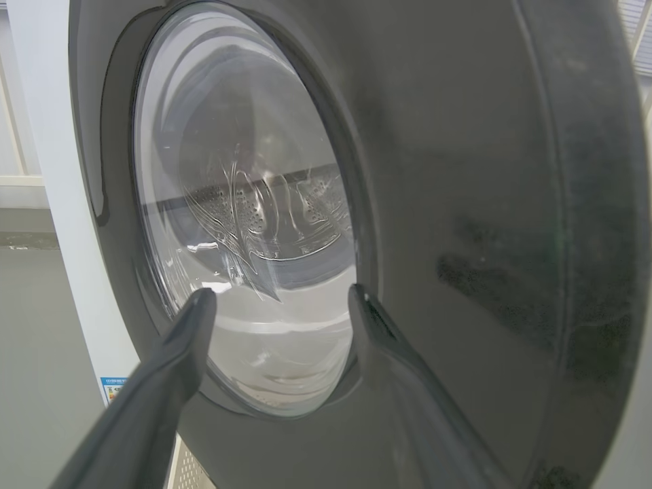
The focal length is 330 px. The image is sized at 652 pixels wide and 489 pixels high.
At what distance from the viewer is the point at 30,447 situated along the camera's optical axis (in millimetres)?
498

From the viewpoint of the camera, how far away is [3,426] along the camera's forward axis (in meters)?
0.52

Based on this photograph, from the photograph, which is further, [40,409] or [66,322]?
[66,322]

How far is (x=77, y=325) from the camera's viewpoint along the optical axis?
2.468 feet

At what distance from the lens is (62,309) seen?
0.80 metres

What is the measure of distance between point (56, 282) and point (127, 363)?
63.5cm

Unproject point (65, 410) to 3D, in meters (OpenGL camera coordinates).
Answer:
(-0.479, -0.308, -0.567)

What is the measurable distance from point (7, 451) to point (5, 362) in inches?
9.31

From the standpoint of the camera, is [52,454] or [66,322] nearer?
[52,454]

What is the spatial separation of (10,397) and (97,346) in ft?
1.01

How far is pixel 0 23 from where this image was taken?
843mm

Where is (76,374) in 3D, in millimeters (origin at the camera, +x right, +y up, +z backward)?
(-512, -270, -638)

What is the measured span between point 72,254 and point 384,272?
45.3 cm

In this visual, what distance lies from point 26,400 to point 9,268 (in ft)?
1.94

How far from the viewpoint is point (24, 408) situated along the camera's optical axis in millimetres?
554

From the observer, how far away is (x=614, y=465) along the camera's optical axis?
24.81 inches

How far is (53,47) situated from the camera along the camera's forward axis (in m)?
0.30

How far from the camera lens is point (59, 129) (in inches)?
13.19

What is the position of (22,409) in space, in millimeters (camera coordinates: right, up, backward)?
(-556, -307, -552)

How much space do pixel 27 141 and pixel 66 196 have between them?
0.98 m
